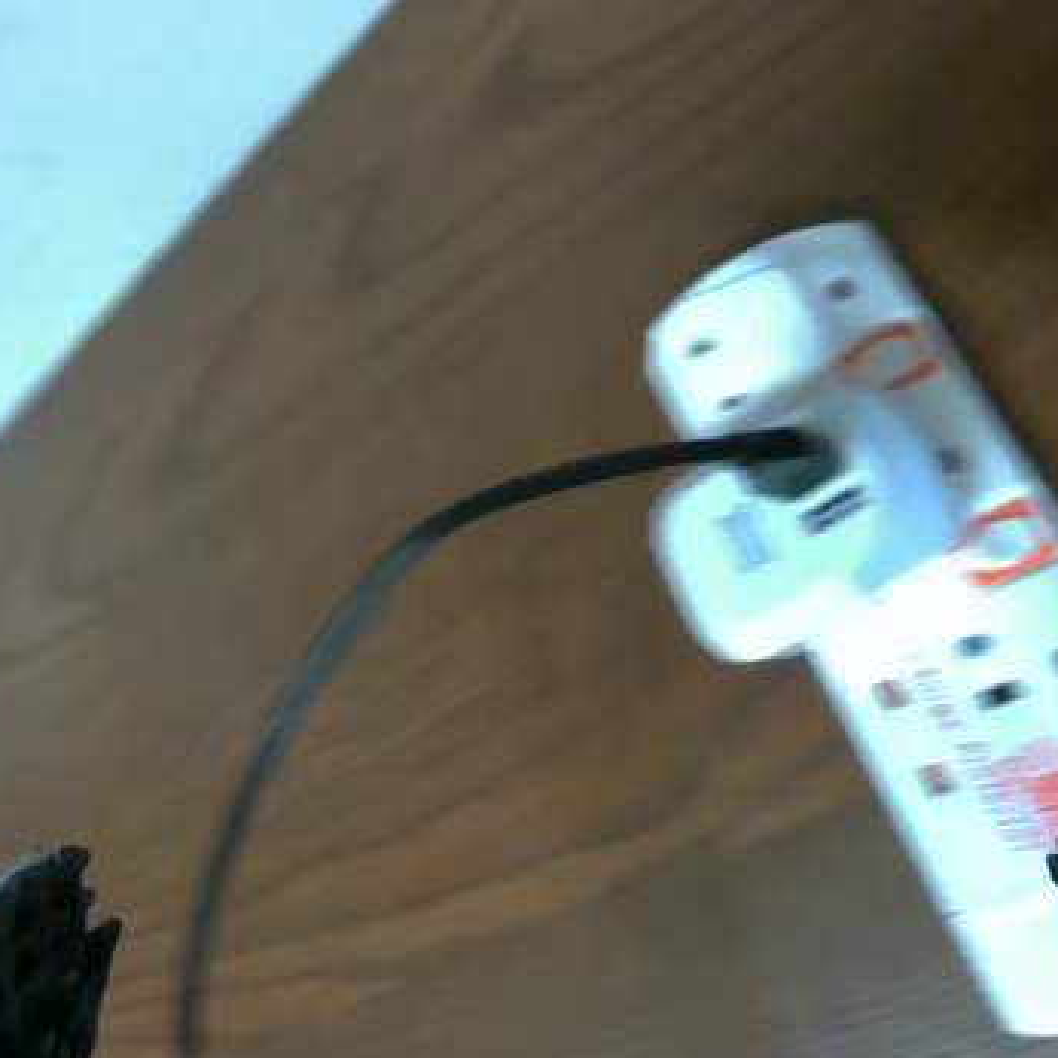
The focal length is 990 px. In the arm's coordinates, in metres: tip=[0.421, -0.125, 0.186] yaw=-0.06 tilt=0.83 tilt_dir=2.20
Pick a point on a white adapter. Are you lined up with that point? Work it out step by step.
White adapter: at (913, 574)
Where the gripper would land if lowered vertically: (958, 796)
Gap right in the image ≈ -0.005 m
Gap up in the image ≈ 0.053 m
Image right, in the arm's axes = (cos(yaw), sin(yaw)) = (cos(-0.06), sin(-0.06)) = (0.998, -0.060)
Image up, in the arm's axes = (-sin(yaw), cos(yaw)) = (0.060, 0.998)
Move = gap right × image right + gap up × image up = -0.005 × (0.998, -0.060) + 0.053 × (0.060, 0.998) = (-0.002, 0.053) m
Goal = tip + move = (0.421, -0.125) + (-0.002, 0.053) = (0.419, -0.072) m
Distance to move = √((-0.002)² + 0.053²) = 0.053 m
Lined up (within 0.02 m)? 0.053 ≥ 0.02, so no
